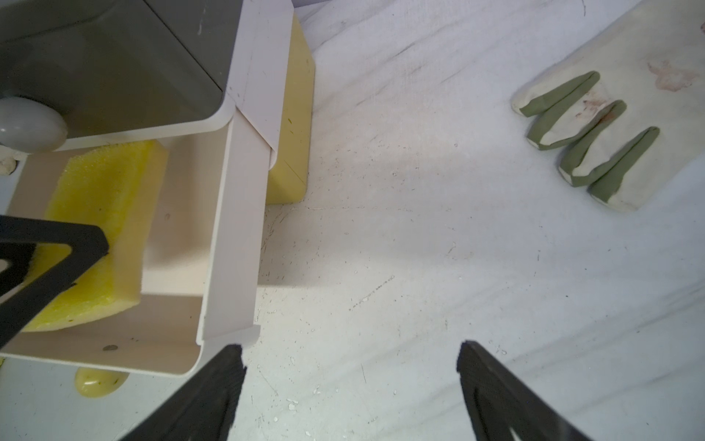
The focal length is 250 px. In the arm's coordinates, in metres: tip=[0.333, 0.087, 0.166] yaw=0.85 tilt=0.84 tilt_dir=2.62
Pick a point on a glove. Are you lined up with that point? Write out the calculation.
Glove: at (610, 126)
Going straight down, the gripper lands at: (383, 331)
Gap right in the picture ~ 0.224 m
Gap up in the picture ~ 0.171 m
Picture right, in the arm's axes = (cos(yaw), sin(yaw)) = (cos(0.85), sin(0.85)) = (0.660, 0.751)
Picture up, in the arm's axes = (-sin(yaw), cos(yaw)) = (-0.751, 0.660)
Move = gap right * picture right + gap up * picture up = 0.224 * (0.660, 0.751) + 0.171 * (-0.751, 0.660) = (0.019, 0.281) m
Goal = tip + move = (0.333, 0.087) + (0.019, 0.281) = (0.352, 0.368) m
Distance to move = sqrt(0.019**2 + 0.281**2) = 0.282 m
Lined up (within 0.02 m)? 0.282 >= 0.02, so no
